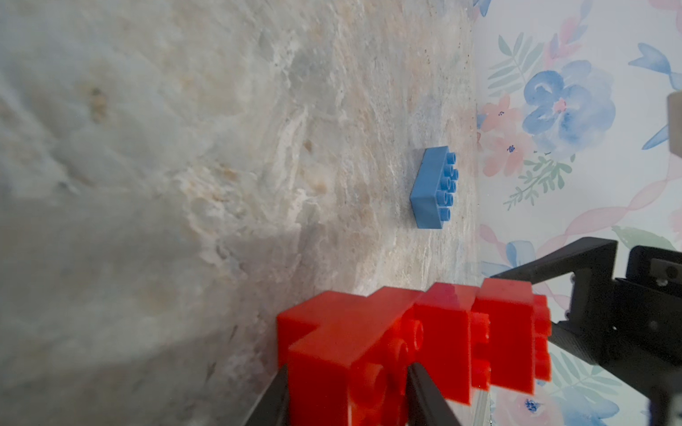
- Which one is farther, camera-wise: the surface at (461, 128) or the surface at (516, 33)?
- The surface at (516, 33).
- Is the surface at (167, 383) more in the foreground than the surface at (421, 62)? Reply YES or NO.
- YES
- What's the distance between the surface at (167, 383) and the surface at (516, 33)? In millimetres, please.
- roughly 658 millimeters
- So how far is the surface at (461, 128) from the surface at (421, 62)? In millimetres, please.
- Around 180 millimeters.
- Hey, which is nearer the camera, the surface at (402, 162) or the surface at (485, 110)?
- Closer: the surface at (402, 162)
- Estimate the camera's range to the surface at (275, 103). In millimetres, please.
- The depth is 105 millimeters.
